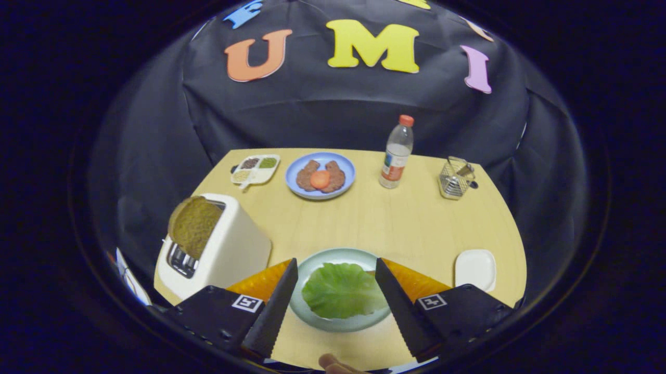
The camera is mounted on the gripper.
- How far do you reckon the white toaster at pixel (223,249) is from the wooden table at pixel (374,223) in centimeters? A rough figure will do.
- About 32 cm.
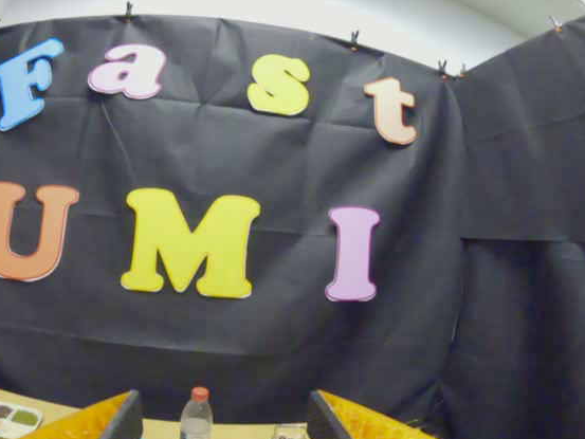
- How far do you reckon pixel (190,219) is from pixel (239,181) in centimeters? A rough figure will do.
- About 17 cm.
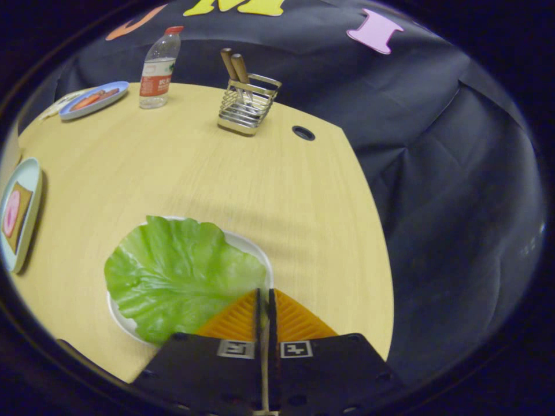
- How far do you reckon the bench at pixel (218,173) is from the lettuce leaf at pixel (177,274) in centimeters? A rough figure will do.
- About 14 cm.
